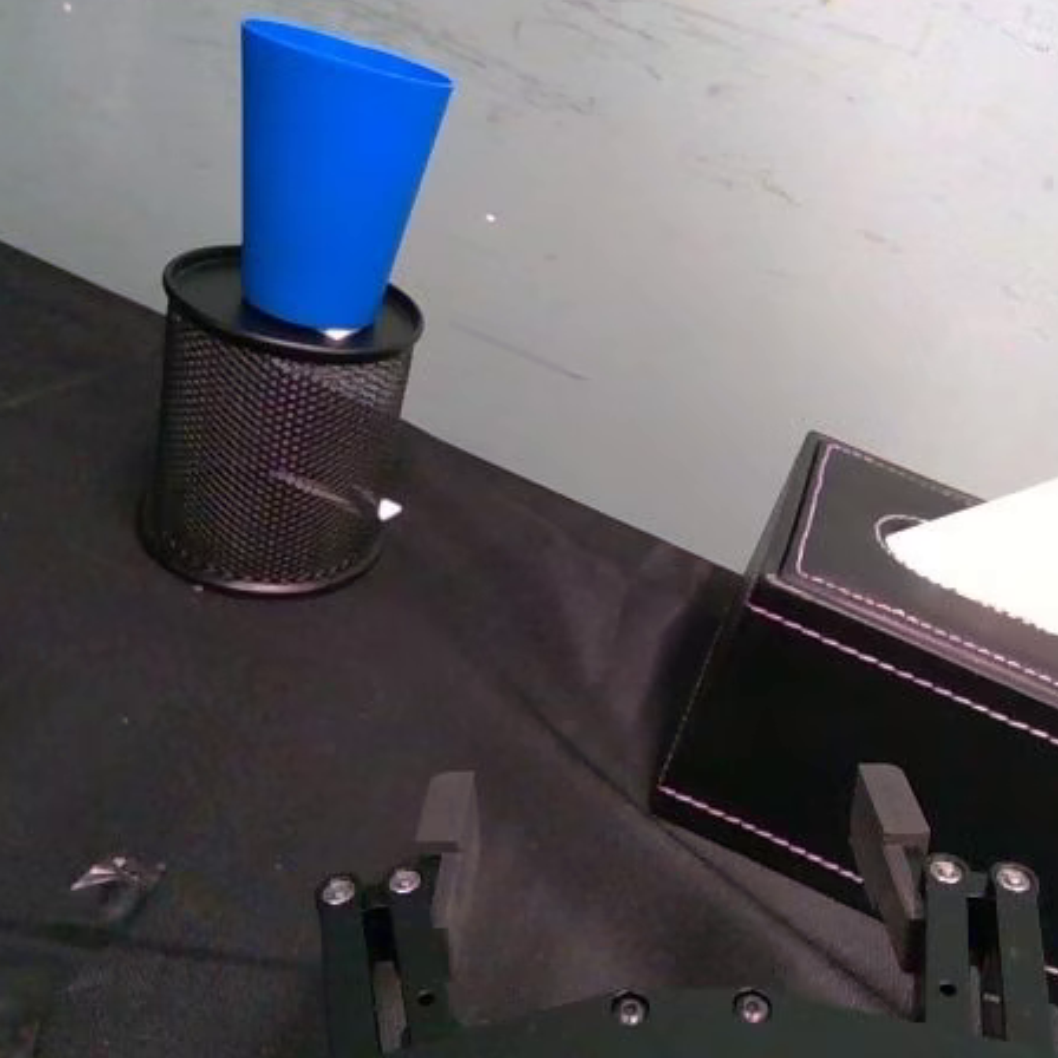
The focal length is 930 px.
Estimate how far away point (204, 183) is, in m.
0.77
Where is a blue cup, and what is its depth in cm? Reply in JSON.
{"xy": [341, 114], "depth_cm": 25.8}
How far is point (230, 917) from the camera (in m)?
0.22
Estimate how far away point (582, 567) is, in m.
0.40
